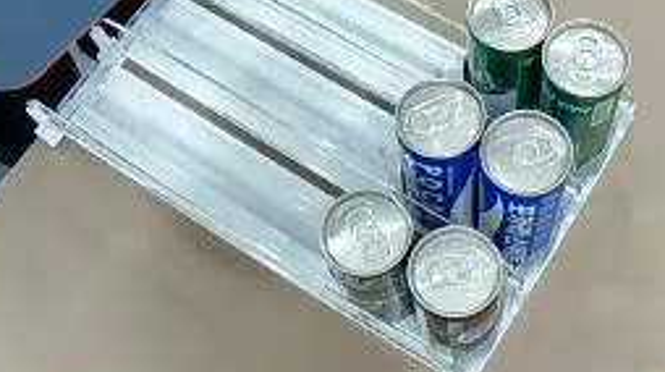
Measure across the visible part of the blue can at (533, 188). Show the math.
Physical size ~ 4.6 cm
Edge pixels: (480, 188), (564, 188)
Size in the image = 564 - 480 = 84 px
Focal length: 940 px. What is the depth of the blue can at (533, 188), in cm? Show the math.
Distance from the camera = focal length * physical size / size in the image = 940 * 4.6 / 84 = 51.5 cm
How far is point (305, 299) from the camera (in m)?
0.63
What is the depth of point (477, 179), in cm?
55.0
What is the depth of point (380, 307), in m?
0.57
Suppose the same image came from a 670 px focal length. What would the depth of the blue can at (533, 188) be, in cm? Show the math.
Distance from the camera = focal length * physical size / size in the image = 670 * 4.6 / 84 = 36.7 cm
